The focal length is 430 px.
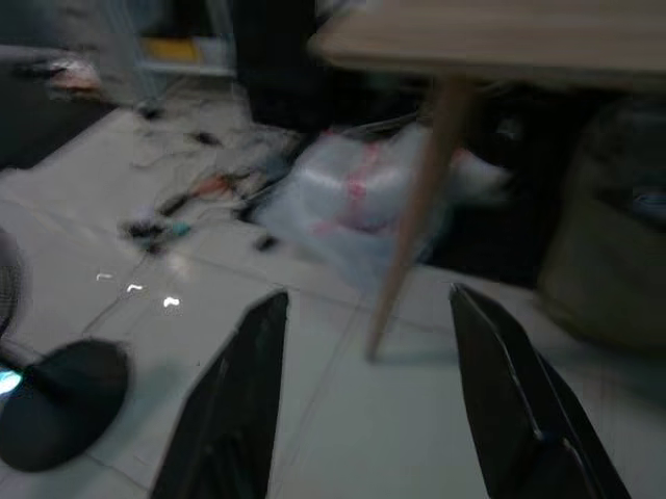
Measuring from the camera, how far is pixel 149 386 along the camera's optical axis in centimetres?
93.6

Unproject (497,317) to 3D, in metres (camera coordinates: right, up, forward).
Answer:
(0.034, -0.014, 0.089)

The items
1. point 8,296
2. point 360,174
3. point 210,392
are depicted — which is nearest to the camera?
point 210,392

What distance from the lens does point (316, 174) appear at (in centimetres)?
104.6

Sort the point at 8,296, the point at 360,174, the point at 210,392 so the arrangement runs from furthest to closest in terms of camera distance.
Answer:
the point at 360,174 > the point at 8,296 > the point at 210,392

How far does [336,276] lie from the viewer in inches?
42.68

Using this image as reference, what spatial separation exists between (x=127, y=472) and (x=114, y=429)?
97 mm

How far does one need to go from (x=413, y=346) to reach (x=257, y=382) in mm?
884

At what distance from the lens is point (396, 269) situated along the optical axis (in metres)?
0.724

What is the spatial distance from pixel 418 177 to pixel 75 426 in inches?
33.87

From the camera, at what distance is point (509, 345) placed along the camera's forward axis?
81mm

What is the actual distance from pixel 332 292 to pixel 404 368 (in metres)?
0.262

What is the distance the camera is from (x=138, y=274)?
3.808 ft

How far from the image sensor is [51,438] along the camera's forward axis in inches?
34.30

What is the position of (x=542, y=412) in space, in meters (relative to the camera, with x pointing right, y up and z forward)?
(0.034, -0.027, 0.069)

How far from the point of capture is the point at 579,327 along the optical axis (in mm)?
881

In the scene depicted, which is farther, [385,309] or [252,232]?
[252,232]

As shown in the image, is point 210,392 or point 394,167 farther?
point 394,167

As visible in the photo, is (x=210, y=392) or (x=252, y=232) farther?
(x=252, y=232)

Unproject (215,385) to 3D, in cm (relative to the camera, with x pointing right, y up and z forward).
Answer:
(-2.2, -2.5, 7.7)

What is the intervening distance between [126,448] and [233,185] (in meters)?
0.814

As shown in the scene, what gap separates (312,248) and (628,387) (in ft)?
2.422

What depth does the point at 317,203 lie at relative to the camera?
1045 millimetres
